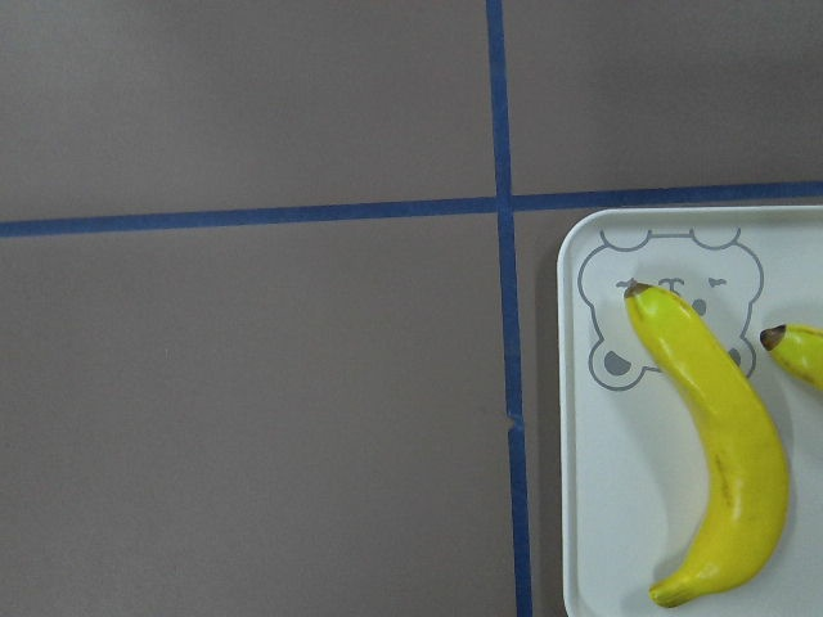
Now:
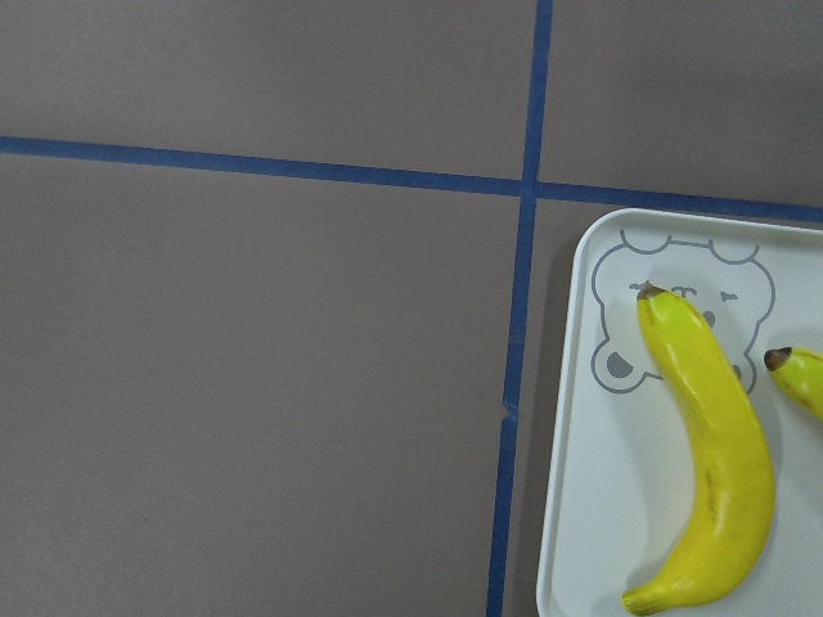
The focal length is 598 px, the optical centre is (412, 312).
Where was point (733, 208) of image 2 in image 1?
[710, 194]
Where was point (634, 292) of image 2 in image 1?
[621, 290]
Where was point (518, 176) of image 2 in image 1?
[492, 193]
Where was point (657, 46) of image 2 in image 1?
[612, 46]
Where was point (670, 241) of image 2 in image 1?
[651, 235]
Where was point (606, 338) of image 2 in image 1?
[600, 339]
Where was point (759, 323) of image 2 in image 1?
[751, 303]
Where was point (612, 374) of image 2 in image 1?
[611, 373]
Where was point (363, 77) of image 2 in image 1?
[329, 118]
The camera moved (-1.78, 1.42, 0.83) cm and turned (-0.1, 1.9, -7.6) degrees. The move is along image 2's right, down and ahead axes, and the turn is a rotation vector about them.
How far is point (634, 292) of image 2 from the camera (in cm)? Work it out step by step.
Same point in image 1: (621, 290)
Lens distortion: small
Without the rotation = (621, 290) rotated by (0.1, -1.9, 7.6) degrees = (600, 315)
Disparity in x = 600 - 634 = -34 px
Pixels from centre = 600 - 412 = 188 px
Depth = (focal length * move right - pixels from centre * move ahead) / disparity = (598 * (-1.78) - 188 * 0.83) / (-34) = (-1064.44 - 156.04) / (-34) = -1220.48 / (-34) = 35.9 cm
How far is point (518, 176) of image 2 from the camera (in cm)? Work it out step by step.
Same point in image 1: (492, 193)
Lens distortion: small
Without the rotation = (492, 193) rotated by (0.1, -1.9, 7.6) degrees = (487, 203)
Disparity in x = 487 - 518 = -31 px
Pixels from centre = 487 - 412 = 75 px
Depth = (focal length * move right - pixels from centre * move ahead) / disparity = (598 * (-1.78) - 75 * 0.83) / (-31) = (-1064.44 - 62.25) / (-31) = -1126.69 / (-31) = 36.3 cm
